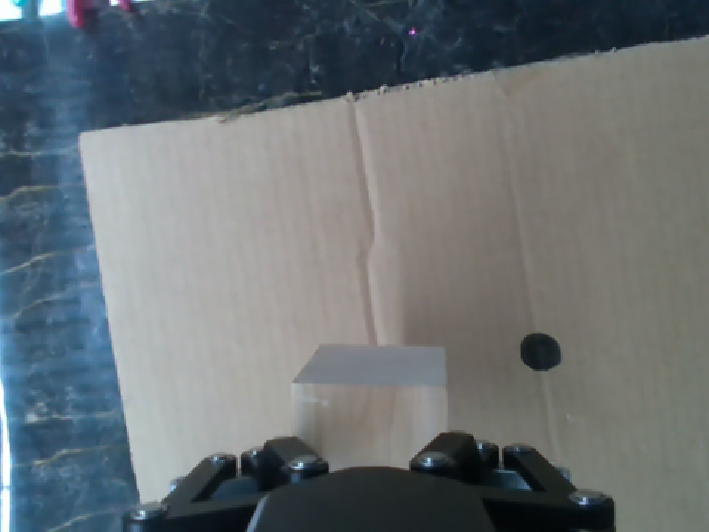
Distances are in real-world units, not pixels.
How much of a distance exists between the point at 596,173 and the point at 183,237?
8.89 inches

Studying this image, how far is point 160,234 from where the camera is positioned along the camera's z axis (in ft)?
1.195

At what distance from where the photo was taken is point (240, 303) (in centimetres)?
36.4

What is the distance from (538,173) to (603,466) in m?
0.165

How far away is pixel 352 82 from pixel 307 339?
14.3cm

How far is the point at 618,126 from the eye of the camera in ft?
1.172

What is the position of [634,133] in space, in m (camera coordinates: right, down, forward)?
(0.152, -0.072, 0.357)

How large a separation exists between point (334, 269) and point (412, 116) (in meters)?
0.094

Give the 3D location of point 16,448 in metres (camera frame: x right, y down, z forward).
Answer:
(-0.185, 0.100, 0.377)

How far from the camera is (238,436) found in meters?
0.368

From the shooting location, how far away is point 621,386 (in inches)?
14.26

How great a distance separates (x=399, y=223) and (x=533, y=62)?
0.114 meters

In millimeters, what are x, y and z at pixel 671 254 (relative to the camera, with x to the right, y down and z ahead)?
(173, -6, 358)

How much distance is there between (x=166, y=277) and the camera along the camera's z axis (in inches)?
14.37

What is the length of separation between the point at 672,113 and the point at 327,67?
18.9 cm

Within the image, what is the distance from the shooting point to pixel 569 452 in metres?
0.365

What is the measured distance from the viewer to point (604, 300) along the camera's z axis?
1.181 feet

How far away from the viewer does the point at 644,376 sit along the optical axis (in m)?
0.362
